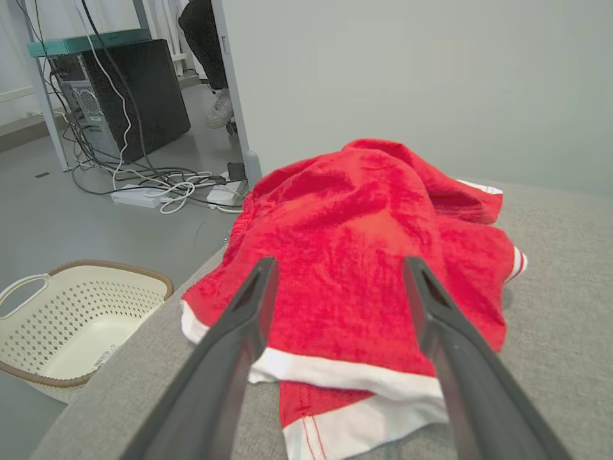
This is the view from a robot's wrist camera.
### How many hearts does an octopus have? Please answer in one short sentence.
An octopus has three hearts.

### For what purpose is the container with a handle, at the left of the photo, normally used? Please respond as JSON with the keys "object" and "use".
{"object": "basket", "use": "holding or carrying items such as laundry"}

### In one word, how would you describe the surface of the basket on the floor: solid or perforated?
Perforated

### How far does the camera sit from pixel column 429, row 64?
57.1 cm

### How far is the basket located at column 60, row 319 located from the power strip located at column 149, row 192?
57.4 cm

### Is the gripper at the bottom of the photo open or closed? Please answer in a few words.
The gripper is open.

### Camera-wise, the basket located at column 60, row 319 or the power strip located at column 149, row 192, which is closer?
the basket

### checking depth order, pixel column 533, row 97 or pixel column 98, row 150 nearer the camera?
pixel column 533, row 97

